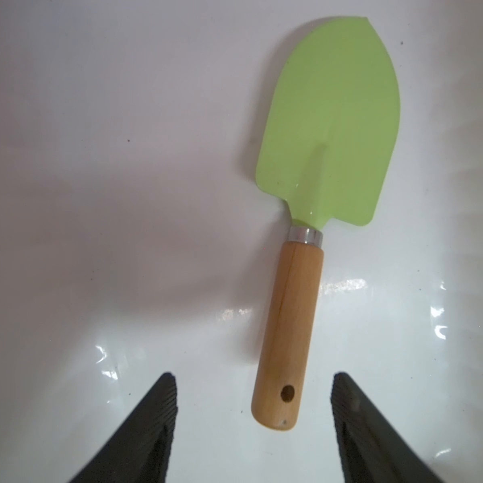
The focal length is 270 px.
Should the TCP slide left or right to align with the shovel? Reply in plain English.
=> Right, judging by the image.
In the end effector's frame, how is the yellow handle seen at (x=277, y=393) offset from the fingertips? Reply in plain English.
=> It's 0.011 meters to the right, 0.029 meters down and 0.019 meters forward.
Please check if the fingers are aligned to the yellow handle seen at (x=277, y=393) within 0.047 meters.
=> Yes.
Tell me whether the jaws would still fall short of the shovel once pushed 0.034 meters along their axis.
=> Yes.
